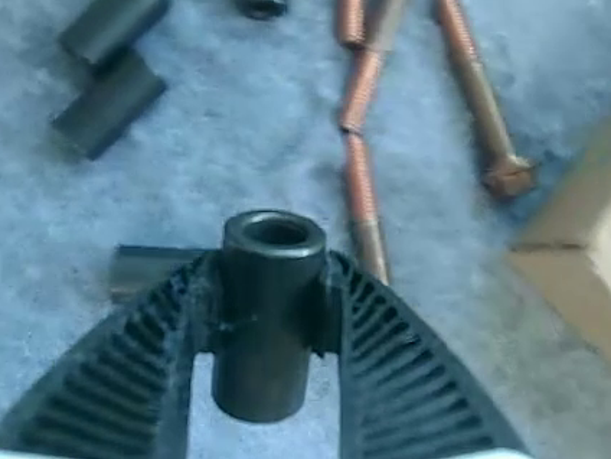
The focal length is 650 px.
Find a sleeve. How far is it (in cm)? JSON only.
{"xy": [267, 358], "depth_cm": 11.8}
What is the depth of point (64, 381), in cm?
8.8
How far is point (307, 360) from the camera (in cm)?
12.4
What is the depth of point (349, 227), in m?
0.21
